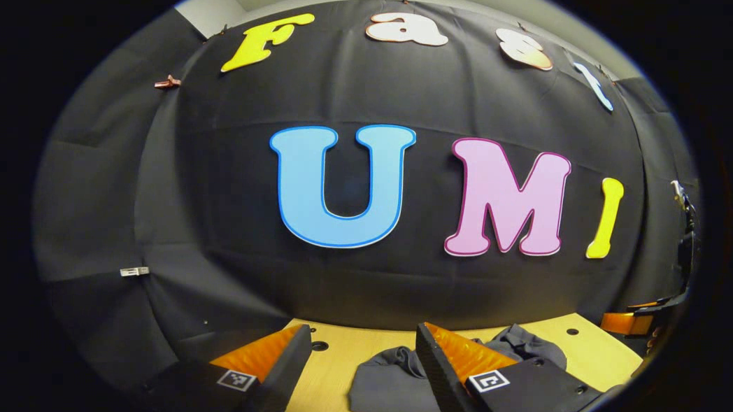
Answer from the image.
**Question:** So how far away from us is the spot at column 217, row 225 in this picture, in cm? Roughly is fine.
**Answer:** Approximately 56 centimetres.

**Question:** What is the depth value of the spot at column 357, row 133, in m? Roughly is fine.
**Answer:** It's roughly 0.50 metres from the lens.

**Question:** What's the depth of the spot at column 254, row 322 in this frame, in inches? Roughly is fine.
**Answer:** Approximately 23 inches.

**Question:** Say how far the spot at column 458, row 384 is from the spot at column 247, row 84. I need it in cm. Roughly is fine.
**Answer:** 77 centimetres or so.

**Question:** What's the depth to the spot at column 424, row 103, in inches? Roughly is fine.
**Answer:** Maybe 19 inches.

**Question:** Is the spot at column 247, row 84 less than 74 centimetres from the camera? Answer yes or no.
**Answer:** Yes

